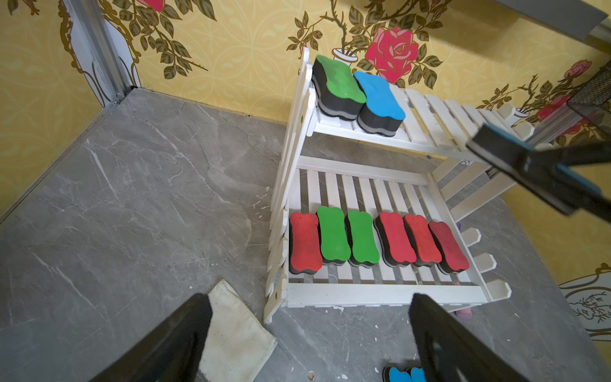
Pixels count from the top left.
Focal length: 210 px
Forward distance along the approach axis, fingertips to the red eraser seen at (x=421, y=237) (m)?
about 0.18 m

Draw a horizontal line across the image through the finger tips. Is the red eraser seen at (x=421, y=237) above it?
yes

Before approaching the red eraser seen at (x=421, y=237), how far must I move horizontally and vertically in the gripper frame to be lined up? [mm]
right by 164 mm, down by 113 mm

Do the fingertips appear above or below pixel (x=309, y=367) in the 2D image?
above

